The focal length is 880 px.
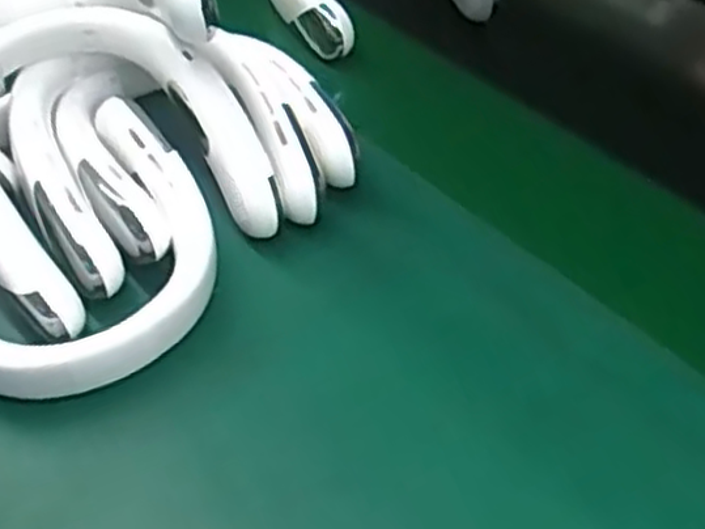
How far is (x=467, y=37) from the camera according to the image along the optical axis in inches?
33.70

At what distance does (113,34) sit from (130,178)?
11.2 centimetres

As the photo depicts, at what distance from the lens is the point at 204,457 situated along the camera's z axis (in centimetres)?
50.9

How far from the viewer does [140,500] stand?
1.606 ft

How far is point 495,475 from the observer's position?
1.659 ft

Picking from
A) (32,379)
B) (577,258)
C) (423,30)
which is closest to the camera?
(32,379)

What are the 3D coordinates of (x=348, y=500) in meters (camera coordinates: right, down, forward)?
(-0.002, 0.130, 0.495)

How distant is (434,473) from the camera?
50.5 centimetres

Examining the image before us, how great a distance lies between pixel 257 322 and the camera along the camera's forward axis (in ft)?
1.879

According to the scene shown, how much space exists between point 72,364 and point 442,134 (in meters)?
0.370

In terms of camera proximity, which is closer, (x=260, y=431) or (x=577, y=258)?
(x=260, y=431)

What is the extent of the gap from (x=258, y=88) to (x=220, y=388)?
0.732ft

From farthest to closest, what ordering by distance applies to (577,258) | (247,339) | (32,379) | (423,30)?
(423,30) → (577,258) → (247,339) → (32,379)

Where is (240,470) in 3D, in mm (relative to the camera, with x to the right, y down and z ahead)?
(-63, 116, 504)

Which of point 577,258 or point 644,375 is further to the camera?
point 577,258

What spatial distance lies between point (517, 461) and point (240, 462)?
0.519ft

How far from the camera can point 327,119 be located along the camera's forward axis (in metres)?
0.628

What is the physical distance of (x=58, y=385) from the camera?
52.0 centimetres

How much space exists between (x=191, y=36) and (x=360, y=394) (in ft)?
0.842

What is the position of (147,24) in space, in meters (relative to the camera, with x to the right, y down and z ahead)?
(-0.143, -0.167, 0.605)

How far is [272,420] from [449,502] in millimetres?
112

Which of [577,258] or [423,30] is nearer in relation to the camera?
[577,258]

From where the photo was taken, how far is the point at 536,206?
2.271ft
